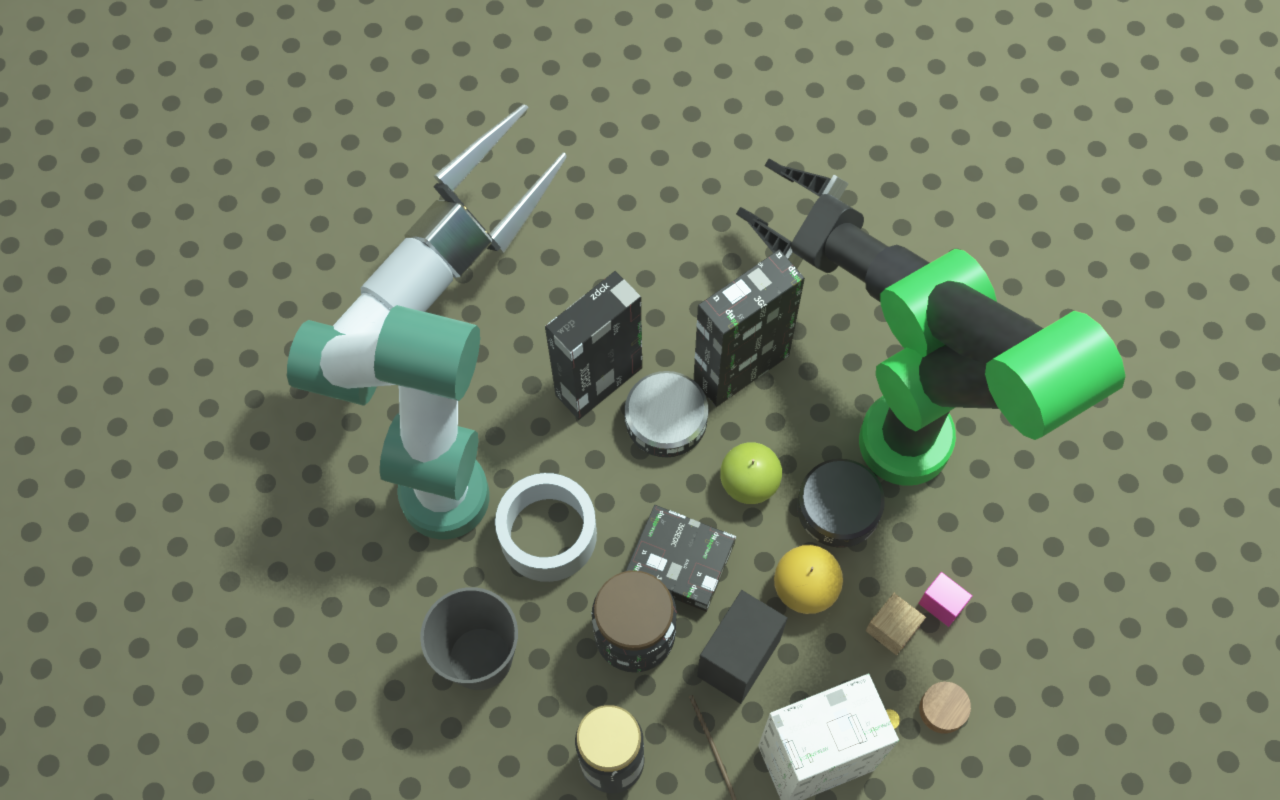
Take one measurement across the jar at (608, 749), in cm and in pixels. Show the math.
Actual size ≈ 5.8 cm
Edges: (576, 749), (643, 749)
Size in the image = 643 − 576 = 67 px
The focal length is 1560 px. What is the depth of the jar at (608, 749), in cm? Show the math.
Depth = focal length × actual size / size in the image = 1560 × 5.8 / 67 = 135.0 cm
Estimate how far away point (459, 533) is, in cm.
155.7
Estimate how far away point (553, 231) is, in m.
1.700
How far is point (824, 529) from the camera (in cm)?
153.3
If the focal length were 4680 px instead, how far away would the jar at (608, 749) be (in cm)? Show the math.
Depth = focal length × actual size / size in the image = 4680 × 5.8 / 67 = 405.1 cm
